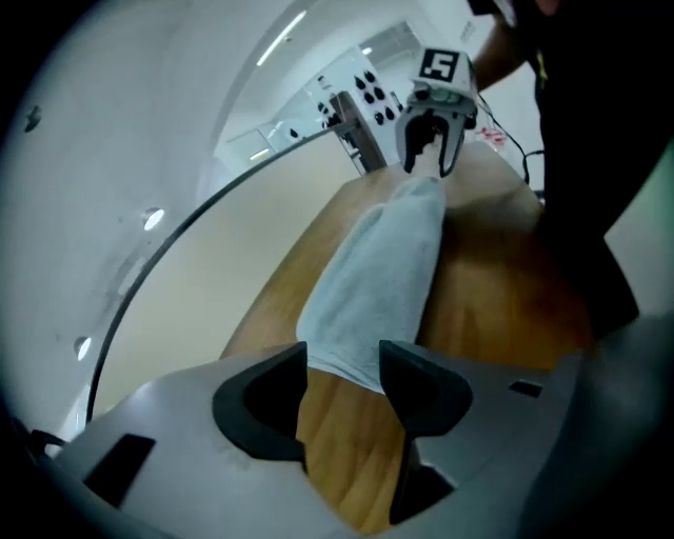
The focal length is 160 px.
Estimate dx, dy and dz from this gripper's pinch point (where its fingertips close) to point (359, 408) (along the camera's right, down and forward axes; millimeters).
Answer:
(11, 88, 16)

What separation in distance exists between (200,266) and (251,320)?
0.577 feet

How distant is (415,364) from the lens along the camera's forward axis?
6.0 cm

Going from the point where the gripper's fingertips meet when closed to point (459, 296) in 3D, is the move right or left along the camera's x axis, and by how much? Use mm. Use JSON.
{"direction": "right", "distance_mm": 121}

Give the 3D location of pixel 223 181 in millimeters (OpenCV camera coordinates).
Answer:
(-2245, -1655, 2429)

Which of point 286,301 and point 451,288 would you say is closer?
point 451,288

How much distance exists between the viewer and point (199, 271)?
0.297 meters

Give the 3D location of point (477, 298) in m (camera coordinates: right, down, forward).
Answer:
(0.142, 0.033, 0.133)

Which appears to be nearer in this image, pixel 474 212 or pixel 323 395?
pixel 323 395

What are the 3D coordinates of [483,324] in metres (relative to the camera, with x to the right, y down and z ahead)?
(0.136, 0.055, 0.115)

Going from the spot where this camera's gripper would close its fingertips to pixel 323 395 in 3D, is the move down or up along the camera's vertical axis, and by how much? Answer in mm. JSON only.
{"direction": "down", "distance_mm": 94}

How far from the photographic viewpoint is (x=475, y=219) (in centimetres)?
19.2

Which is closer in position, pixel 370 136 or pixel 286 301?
pixel 286 301

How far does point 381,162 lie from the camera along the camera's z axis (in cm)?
122.7

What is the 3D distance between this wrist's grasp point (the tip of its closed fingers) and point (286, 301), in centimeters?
23.7

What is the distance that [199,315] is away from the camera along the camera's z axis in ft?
0.950

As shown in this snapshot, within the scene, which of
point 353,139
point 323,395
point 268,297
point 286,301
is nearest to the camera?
point 323,395

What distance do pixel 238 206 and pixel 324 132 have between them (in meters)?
0.600

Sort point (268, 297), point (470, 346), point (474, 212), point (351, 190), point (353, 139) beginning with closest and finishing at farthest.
point (470, 346), point (474, 212), point (268, 297), point (351, 190), point (353, 139)

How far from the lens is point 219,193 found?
0.334 m

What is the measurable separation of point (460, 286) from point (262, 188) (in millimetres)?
522

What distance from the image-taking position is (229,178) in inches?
93.19

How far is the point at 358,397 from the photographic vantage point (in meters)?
0.134

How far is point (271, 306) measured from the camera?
13.17 inches

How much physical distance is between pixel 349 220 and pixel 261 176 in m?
0.304

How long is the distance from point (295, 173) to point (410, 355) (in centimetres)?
61.3

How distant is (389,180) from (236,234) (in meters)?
0.474
